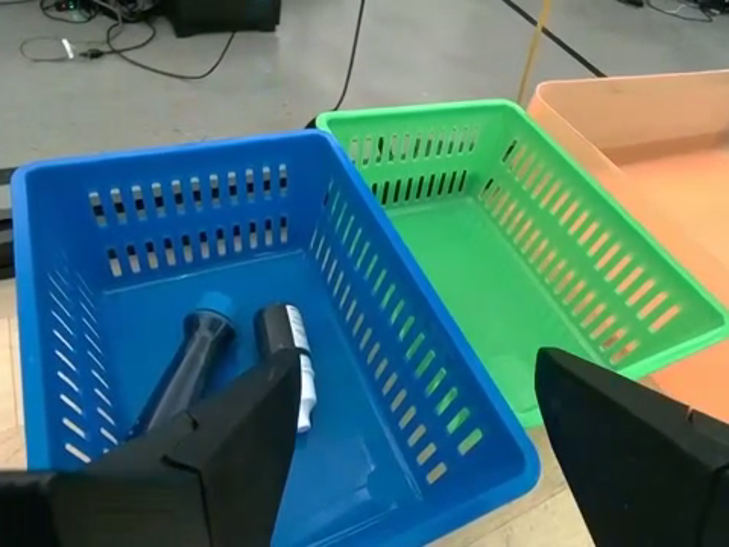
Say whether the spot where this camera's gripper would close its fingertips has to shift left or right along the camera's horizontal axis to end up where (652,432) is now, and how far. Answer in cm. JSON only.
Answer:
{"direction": "right", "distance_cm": 2.9}

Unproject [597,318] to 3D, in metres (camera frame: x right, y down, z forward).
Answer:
(0.107, 0.021, 0.223)

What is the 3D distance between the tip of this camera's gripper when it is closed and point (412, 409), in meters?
0.071

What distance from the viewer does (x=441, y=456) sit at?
0.155 meters

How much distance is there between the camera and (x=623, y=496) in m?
0.075

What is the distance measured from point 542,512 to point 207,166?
0.176m

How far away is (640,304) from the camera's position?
0.205 meters

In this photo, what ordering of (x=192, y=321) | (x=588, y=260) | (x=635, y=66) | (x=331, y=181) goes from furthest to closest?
(x=635, y=66) → (x=588, y=260) → (x=331, y=181) → (x=192, y=321)

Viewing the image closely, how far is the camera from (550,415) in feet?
0.327

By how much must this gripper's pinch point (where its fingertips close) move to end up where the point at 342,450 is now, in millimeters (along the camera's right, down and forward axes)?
(-20, 43, 65)

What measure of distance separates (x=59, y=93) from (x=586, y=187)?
185.3 cm

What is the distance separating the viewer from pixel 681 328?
0.190 metres

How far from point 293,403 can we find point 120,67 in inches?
79.44

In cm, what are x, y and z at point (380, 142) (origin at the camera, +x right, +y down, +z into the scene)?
(0.7, -6.2, 23.1)

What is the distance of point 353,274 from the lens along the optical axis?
0.193 metres

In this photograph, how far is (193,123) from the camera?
5.357 ft

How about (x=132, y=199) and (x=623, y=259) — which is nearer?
(x=132, y=199)

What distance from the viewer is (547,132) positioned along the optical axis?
0.779 feet

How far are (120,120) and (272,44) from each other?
784 millimetres

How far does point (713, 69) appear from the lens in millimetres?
2765

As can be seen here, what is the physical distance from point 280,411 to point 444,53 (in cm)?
248.7

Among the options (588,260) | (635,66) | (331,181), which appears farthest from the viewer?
(635,66)

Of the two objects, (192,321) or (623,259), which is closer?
(192,321)

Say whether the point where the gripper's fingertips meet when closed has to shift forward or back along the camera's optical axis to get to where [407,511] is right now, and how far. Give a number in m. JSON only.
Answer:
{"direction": "forward", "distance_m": 0.043}

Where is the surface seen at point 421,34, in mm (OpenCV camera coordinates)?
(279, -1172, 2409)

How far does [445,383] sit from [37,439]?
106 millimetres
